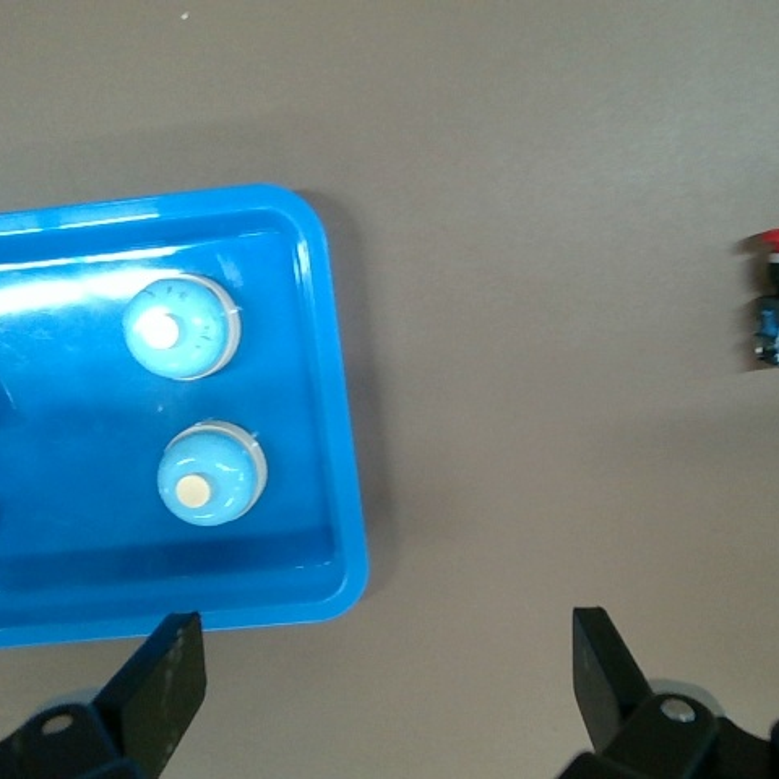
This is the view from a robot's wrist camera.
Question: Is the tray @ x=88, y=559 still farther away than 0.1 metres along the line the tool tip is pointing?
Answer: Yes.

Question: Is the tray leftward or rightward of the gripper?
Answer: Left.

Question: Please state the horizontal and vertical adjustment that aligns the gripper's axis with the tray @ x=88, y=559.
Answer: Left by 0.215 metres; down by 0.081 metres.

